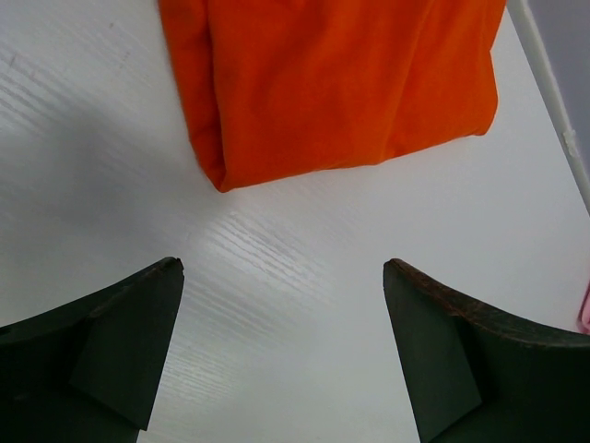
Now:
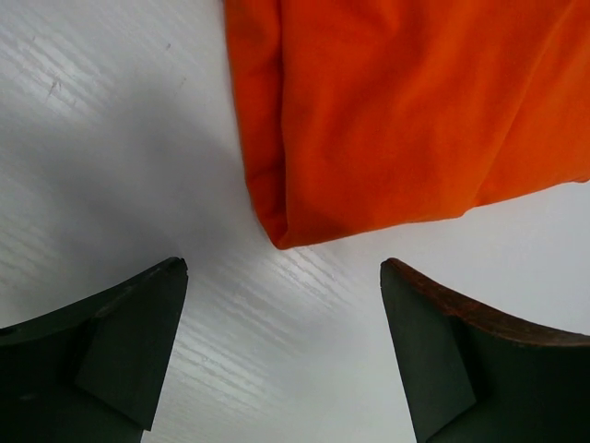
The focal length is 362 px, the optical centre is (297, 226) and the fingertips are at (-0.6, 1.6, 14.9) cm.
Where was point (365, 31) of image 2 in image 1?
[275, 7]
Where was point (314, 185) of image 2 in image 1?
[246, 137]
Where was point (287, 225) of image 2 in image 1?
[226, 171]
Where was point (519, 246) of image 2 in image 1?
[437, 196]
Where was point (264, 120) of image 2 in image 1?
[199, 86]
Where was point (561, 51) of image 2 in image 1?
[442, 20]
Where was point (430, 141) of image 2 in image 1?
[339, 96]
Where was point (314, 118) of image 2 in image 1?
[241, 80]
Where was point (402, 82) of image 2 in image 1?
[310, 48]
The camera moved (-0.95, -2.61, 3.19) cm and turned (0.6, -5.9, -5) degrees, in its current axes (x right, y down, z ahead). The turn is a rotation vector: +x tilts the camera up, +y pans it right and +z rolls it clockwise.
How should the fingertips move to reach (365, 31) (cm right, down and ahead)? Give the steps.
Match in image 1: (275, 7)
Lens distortion: small
Corrected for the turn = (275, 7) rotated by (-0.6, 5.9, 5) degrees = (331, 12)
Parallax in x = 331 - 365 = -34 px
Pixels from centre = 331 - 297 = 34 px
Depth = (focal length × move right - pixels from centre × move ahead) / parallax = (362 × (-0.95) - 34 × 3.19) / (-34) = (-343.9 - 108.46) / (-34) = -452.36 / (-34) = 13.3 cm
Right of the camera = (x - centre x) × depth / focal length = (365 - 297) × 13.3 / 362 = 2.5 cm
Down from the camera = (y - centre y) × depth / focal length = (31 - 226) × 13.3 / 362 = -7.2 cm
From the fingertips = (right, down, depth) - fingertips = (2.5, -7.2, 13.3) - (-0.6, 1.6, 14.9) = (3.1, -8.8, -1.6) cm
Between the fingers? no
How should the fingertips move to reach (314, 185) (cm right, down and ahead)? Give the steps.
Match in image 1: (246, 137)
Lens distortion: small
Corrected for the turn = (246, 137) rotated by (-0.6, 5.9, 5) degrees = (291, 139)
Parallax in y = 139 - 185 = -46 px
Pixels from centre = 139 - 226 = -87 px
Depth = (focal length × move down - pixels from centre × move ahead) / parallax = (362 × (-2.61) - (-87) × 3.19) / (-46) = (-944.82 - (-277.53)) / (-46) = -667.29 / (-46) = 14.5 cm
Right of the camera = (x - centre x) × depth / focal length = (314 - 297) × 14.5 / 362 = 0.7 cm
Down from the camera = (y - centre y) × depth / focal length = (185 - 226) × 14.5 / 362 = -1.6 cm
From the fingertips = (right, down, depth) - fingertips = (0.7, -1.6, 14.5) - (-0.6, 1.6, 14.9) = (1.3, -3.2, -0.4) cm
Between the fingers? no
